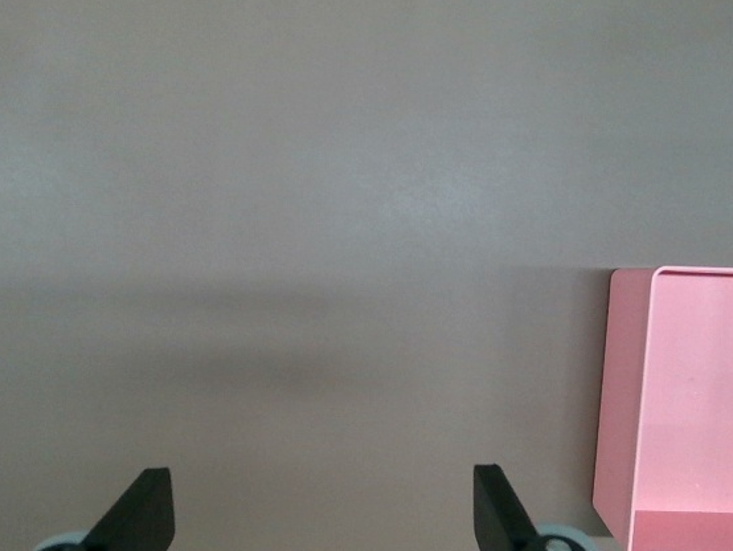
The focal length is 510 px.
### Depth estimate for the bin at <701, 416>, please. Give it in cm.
approximately 62.5 cm

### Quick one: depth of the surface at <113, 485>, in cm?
approximately 61.1 cm

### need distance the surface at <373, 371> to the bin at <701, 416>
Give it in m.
approximately 0.408 m

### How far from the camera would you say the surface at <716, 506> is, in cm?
approximately 63.3 cm

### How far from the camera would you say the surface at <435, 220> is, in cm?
approximately 60.1 cm

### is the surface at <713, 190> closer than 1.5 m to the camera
yes

